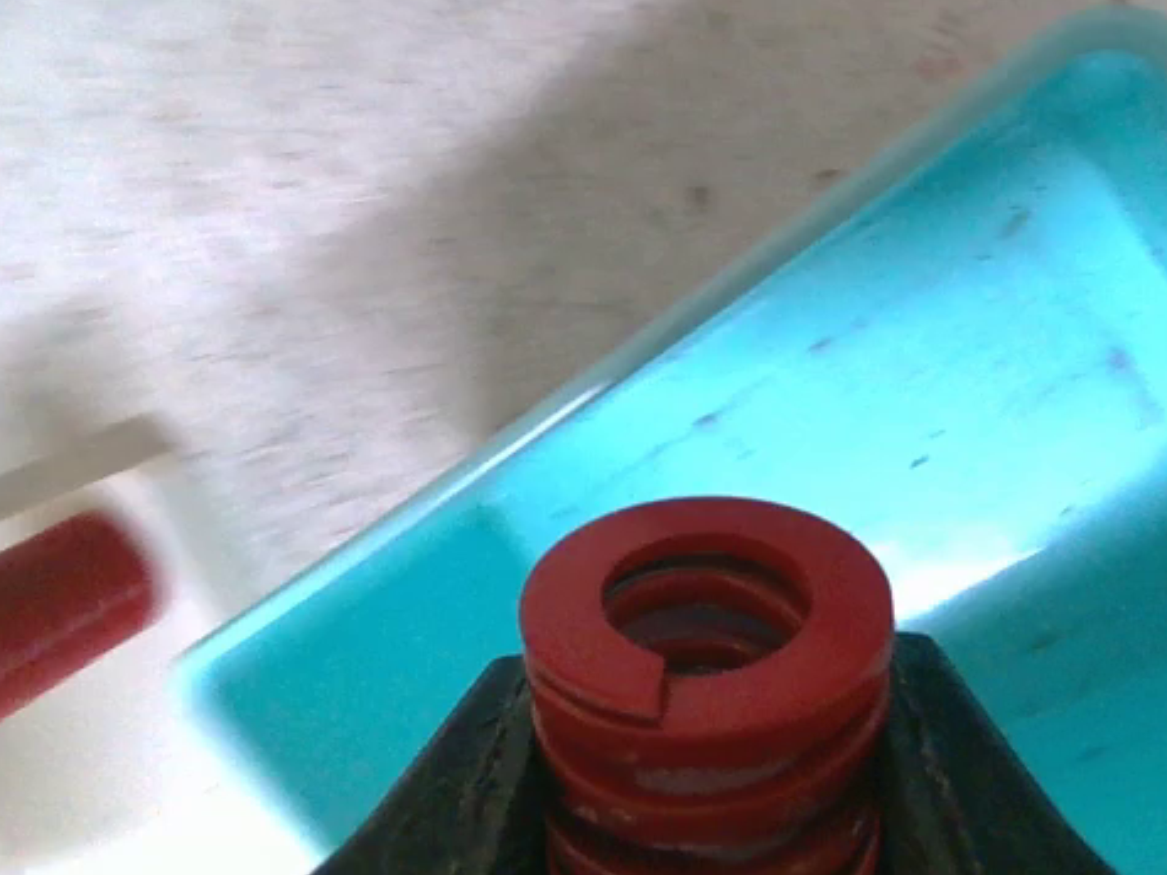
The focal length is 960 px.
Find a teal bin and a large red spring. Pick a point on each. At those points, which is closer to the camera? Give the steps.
Teal bin: at (1055, 352), depth ≈ 15.2 cm
Large red spring: at (706, 635), depth ≈ 9.4 cm
Depths: 9.4 < 15.2
Closer: large red spring
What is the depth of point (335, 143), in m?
0.181
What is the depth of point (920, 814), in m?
0.068
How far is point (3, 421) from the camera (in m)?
0.228
